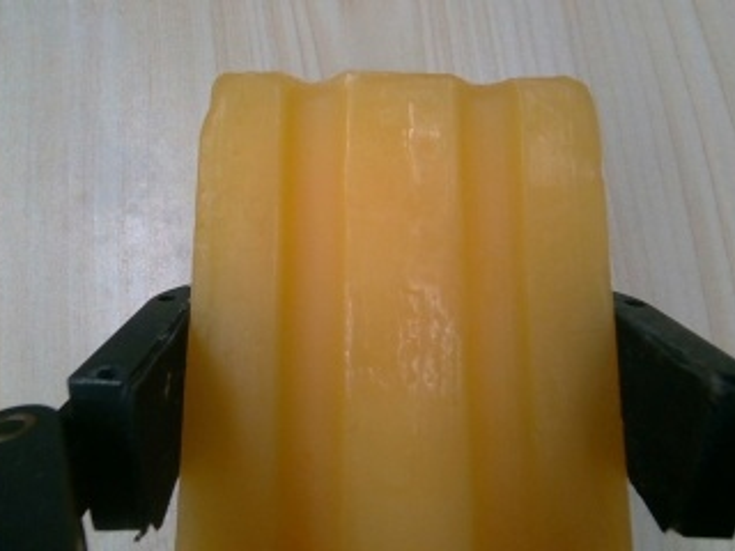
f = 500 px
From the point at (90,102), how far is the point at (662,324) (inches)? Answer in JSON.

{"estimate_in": 7.6}

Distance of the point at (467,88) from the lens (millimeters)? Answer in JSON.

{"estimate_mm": 86}

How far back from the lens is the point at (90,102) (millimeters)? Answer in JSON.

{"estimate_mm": 180}

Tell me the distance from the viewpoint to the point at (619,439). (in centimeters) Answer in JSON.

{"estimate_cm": 7.9}

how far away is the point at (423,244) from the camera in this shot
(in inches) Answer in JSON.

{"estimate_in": 3.1}

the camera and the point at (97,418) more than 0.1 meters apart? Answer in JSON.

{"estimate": false}

